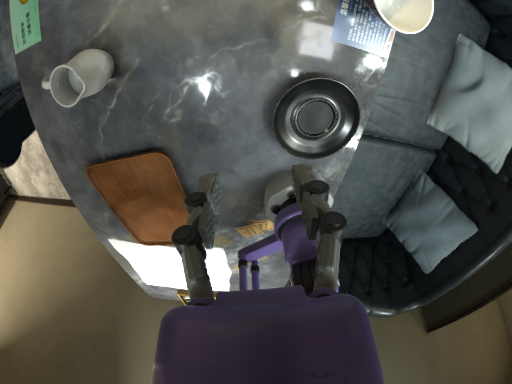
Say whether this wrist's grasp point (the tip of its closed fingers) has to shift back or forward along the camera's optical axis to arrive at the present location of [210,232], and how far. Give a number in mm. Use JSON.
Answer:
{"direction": "back", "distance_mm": 25}

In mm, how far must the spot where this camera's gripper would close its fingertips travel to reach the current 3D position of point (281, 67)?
248

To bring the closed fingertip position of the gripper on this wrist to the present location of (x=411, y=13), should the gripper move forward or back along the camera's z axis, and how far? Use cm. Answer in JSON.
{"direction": "forward", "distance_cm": 4.6}

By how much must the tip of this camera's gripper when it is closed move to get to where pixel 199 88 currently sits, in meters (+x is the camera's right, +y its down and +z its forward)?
(-0.089, -0.162, 0.175)

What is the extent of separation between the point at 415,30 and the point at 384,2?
7.2cm

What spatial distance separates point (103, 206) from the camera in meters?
0.489

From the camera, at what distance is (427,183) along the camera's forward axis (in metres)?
0.821

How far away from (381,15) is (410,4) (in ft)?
0.310

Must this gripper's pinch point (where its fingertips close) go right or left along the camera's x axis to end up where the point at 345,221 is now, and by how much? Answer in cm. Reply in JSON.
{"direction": "right", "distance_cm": 4.0}

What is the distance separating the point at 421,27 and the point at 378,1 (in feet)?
0.251

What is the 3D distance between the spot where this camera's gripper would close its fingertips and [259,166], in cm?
29.9

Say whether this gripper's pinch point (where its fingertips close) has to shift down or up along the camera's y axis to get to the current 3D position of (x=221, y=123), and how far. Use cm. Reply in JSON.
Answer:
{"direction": "up", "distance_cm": 11.6}

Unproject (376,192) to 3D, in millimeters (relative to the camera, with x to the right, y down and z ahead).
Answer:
(596, 2, 954)

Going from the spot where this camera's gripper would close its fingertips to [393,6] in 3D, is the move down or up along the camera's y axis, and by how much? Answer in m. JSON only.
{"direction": "up", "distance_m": 0.280}

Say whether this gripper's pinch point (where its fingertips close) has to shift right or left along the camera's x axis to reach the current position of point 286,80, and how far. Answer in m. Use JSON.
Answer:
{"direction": "right", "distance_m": 0.047}

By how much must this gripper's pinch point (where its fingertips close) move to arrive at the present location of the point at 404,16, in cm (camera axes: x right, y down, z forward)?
(21.9, -25.8, 5.7)

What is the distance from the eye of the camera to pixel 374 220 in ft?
3.684

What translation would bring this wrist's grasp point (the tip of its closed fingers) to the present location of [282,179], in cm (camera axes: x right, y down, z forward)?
(5.3, -2.4, 29.9)

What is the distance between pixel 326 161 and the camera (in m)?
0.422

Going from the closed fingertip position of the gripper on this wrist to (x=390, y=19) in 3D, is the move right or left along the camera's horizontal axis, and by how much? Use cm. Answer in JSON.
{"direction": "right", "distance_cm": 19.7}
